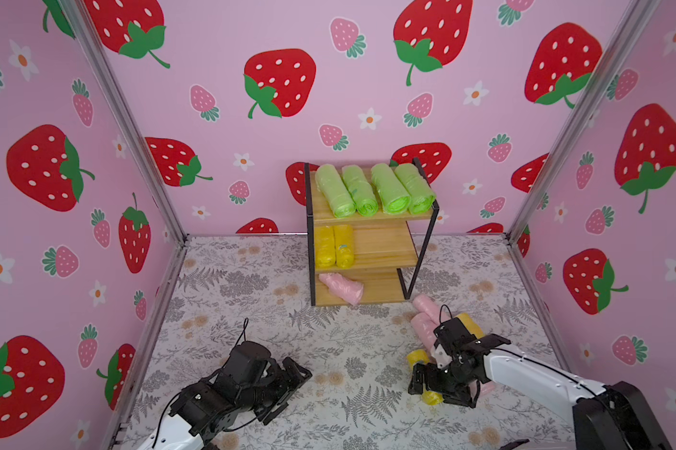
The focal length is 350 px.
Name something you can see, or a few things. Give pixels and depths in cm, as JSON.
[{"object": "green roll", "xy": [420, 196], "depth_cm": 77.2}, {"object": "green roll", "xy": [396, 200], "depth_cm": 78.3}]
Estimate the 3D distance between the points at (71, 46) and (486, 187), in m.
1.153
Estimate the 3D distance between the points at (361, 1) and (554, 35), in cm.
44.9
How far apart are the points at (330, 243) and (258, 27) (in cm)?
52.3
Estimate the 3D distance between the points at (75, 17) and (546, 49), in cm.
105.0
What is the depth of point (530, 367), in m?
0.550
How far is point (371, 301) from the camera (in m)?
1.058
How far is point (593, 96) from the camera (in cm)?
86.9
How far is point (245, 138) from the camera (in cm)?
97.8
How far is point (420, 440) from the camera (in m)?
0.816
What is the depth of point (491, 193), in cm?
113.7
